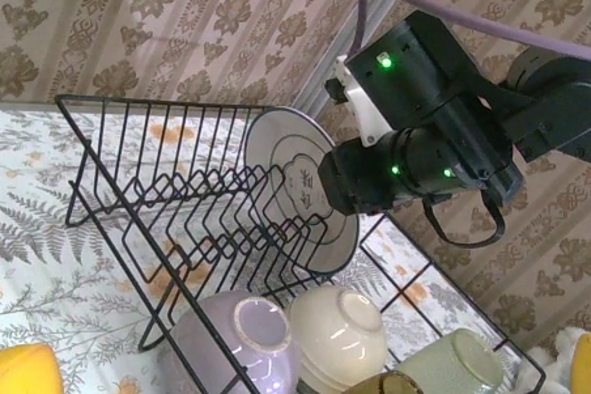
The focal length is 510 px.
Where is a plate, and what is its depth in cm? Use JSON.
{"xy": [285, 140], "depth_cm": 58.8}
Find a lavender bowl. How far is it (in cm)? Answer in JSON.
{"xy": [253, 326], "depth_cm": 39.5}
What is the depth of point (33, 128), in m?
0.566
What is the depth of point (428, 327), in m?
0.695
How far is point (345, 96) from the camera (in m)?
0.432
